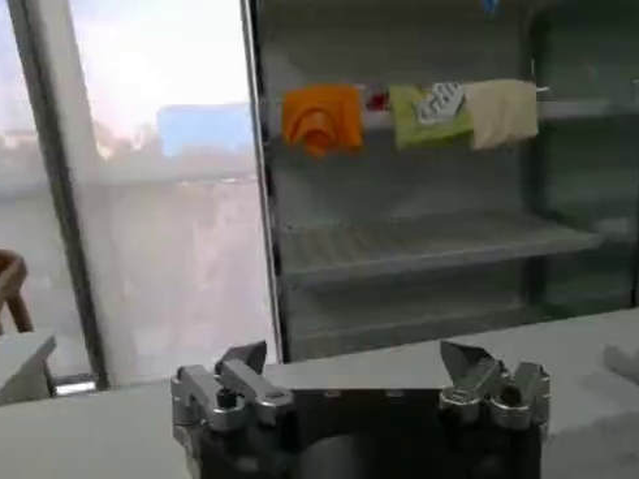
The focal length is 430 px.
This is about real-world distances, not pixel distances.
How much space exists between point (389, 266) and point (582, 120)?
0.85 m

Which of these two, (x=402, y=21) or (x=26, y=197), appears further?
(x=26, y=197)

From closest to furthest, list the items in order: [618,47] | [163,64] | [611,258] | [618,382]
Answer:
[618,382] < [618,47] < [611,258] < [163,64]

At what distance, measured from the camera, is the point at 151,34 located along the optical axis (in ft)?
4.80

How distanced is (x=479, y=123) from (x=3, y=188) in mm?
1575

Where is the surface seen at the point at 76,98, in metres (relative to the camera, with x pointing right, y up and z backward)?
(-0.830, 0.481, -1.480)

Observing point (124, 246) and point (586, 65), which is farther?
point (124, 246)

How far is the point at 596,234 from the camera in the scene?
119.7 centimetres

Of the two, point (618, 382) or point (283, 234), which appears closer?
point (618, 382)

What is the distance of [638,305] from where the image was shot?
115.5 cm

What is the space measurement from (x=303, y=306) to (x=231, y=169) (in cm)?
56.7

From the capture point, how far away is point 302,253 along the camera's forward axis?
119.5 centimetres

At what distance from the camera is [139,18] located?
1.45m

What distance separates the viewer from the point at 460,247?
114.8cm

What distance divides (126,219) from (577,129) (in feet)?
5.21

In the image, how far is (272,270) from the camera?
3.118ft

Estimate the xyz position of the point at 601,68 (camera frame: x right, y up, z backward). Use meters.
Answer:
(0.822, 0.497, -1.225)

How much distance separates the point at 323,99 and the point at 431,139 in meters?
0.28

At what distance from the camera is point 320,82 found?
137.7cm

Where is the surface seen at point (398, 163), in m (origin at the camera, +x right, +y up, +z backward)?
(0.268, 0.256, -1.445)

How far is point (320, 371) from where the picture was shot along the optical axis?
501mm

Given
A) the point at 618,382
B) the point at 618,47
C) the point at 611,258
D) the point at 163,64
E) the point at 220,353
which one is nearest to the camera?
the point at 618,382

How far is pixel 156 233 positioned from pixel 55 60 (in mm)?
658
